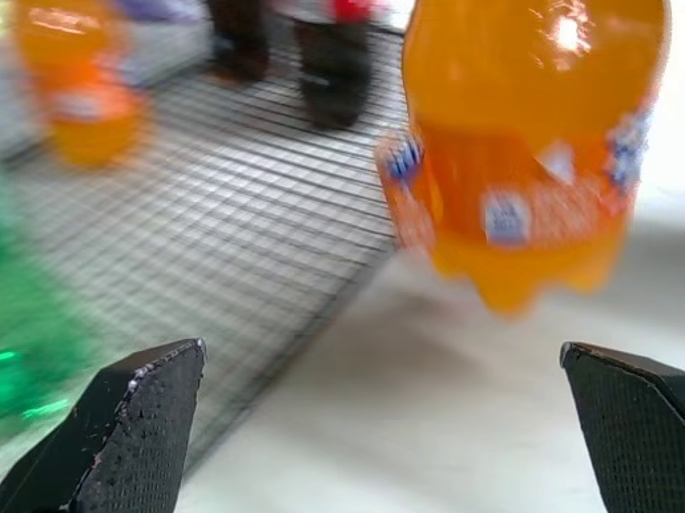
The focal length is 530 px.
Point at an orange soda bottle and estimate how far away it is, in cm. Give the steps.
Pixel: (510, 180)
Edges: (410, 117), (639, 166)
Span in the image = sqrt((639 - 410)^2 + (166 - 117)^2) = 234 px
Actual span: about 5.9 cm
Distance = focal length * actual span / span in the image = 530 * 5.9 / 234 = 13.4 cm
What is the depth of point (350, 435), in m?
0.184
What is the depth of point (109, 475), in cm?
6.4
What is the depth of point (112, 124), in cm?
30.0
